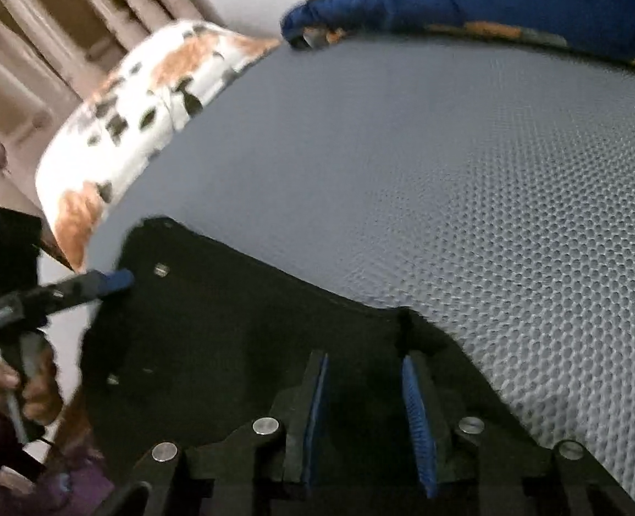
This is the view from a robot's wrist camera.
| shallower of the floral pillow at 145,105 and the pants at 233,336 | pants |
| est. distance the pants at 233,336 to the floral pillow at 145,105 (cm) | 64.6 |
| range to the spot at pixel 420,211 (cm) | 20.6 |
